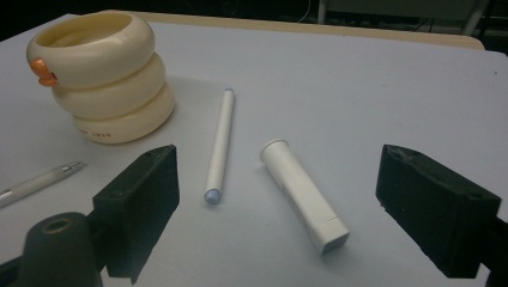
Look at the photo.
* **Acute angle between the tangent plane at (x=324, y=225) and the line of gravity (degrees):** 80
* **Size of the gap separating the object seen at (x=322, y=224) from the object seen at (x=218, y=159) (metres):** 0.03
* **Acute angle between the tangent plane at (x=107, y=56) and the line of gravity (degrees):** 21
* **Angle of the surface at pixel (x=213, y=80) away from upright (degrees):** 90
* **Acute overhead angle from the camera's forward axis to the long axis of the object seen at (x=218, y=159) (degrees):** 6
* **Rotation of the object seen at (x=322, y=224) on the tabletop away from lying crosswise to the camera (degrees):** 67
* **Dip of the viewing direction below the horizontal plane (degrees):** 45
